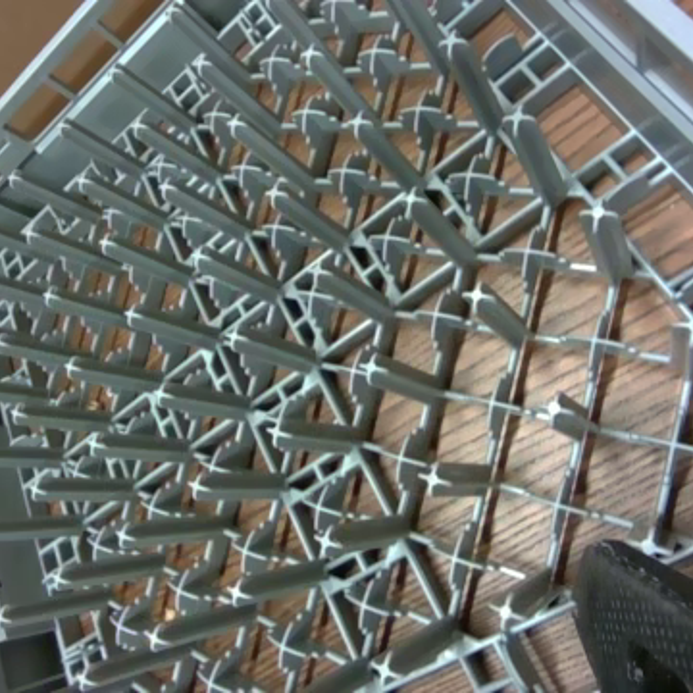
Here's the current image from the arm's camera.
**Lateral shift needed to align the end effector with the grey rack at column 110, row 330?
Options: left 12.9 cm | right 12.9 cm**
left 12.9 cm

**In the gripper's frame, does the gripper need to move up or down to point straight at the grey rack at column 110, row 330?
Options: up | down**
down

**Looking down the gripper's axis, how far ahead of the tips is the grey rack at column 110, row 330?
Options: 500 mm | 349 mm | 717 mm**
349 mm

